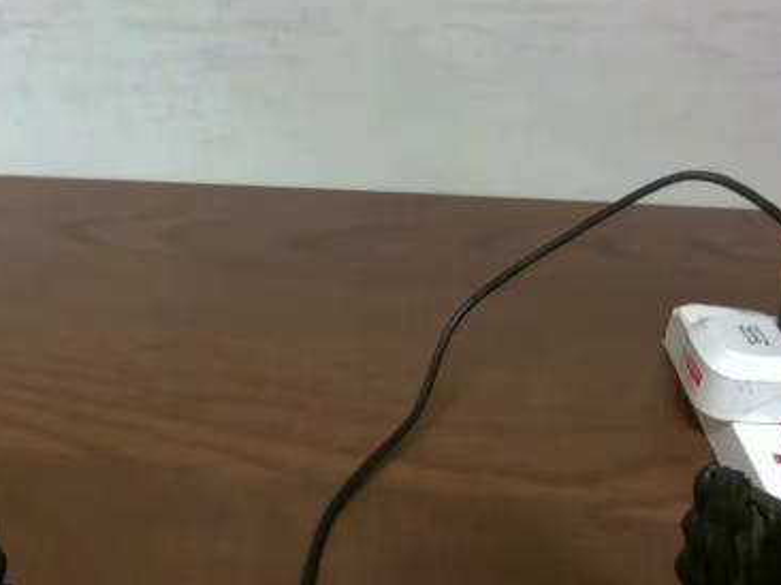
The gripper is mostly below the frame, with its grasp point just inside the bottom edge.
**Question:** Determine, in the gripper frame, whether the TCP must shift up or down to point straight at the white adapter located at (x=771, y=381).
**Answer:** down

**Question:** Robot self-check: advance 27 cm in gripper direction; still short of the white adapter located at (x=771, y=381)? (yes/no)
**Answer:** no

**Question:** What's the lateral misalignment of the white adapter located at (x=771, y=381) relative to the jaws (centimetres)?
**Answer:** right 19.4 cm

